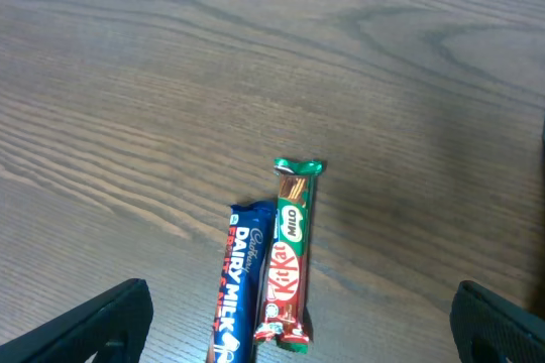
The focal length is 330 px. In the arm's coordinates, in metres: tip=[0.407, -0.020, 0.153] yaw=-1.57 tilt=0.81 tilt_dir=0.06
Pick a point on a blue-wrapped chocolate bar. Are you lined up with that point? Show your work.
Blue-wrapped chocolate bar: at (251, 217)
Going straight down, the gripper lands at: (309, 302)
Offset right in the image ≈ -0.043 m
Offset up in the image ≈ 0.061 m
Image right, in the arm's axes = (cos(yaw), sin(yaw)) = (cos(-1.57), sin(-1.57)) = (0.001, -1.000)
Image up, in the arm's axes = (-sin(yaw), cos(yaw)) = (1.000, 0.001)
Move = offset right * image right + offset up * image up = -0.043 * (0.001, -1.000) + 0.061 * (1.000, 0.001) = (0.061, 0.043) m
New position = tip + move = (0.407, -0.020) + (0.061, 0.043) = (0.468, 0.023) m
Distance to move = sqrt(0.061^2 + 0.043^2) = 0.075 m
Lined up (within 0.02 m)? 0.075 >= 0.02, so no
